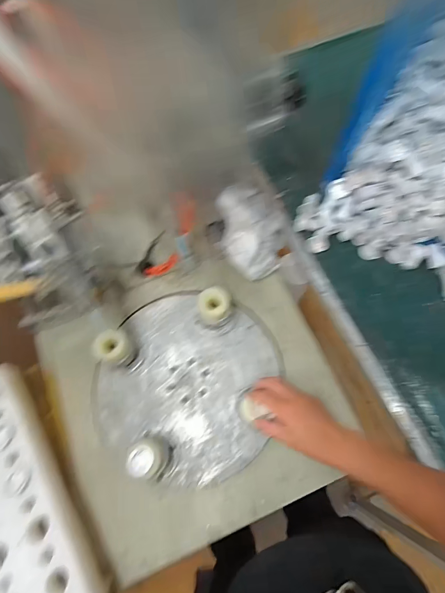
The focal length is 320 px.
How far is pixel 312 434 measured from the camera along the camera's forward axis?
0.396m

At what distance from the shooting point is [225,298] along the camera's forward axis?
22.21 inches

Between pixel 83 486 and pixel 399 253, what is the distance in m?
0.690

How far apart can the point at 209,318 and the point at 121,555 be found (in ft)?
1.294

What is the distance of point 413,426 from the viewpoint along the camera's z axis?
50.4cm

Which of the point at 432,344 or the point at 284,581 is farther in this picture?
the point at 432,344

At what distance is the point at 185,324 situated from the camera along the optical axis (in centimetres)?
64.5

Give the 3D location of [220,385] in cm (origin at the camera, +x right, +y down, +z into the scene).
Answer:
(-0.3, 16.4, 59.1)

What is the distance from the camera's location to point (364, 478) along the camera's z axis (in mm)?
361

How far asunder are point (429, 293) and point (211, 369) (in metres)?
0.423

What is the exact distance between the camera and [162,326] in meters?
0.639

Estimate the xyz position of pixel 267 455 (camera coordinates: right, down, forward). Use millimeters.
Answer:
(77, 272, 547)

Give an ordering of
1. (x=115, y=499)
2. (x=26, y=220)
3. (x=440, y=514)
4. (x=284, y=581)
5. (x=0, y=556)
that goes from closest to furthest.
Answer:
(x=440, y=514)
(x=284, y=581)
(x=26, y=220)
(x=0, y=556)
(x=115, y=499)

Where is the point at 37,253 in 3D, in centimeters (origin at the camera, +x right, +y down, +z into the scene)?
(-23.6, -5.5, 41.0)

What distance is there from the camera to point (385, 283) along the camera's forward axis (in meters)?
0.589

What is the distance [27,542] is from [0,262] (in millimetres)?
395

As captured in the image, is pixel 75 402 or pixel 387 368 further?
pixel 75 402

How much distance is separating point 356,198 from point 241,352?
0.361 m

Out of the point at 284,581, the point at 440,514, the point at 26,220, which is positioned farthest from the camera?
the point at 26,220

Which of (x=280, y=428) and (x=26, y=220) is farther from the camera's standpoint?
(x=280, y=428)

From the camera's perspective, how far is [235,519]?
0.511m

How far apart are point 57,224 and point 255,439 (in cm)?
45.8

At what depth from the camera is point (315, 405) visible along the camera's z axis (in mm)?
419
